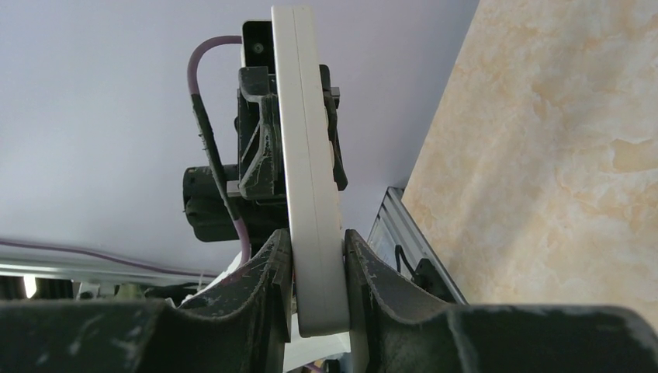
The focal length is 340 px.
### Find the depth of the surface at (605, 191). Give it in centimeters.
29.2 centimeters.

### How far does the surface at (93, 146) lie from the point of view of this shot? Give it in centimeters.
58.2 centimeters.

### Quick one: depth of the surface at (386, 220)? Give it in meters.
0.710 meters.

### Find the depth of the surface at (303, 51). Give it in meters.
0.153 meters.

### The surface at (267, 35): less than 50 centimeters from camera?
Yes.

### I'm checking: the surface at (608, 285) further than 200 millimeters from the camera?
Yes.

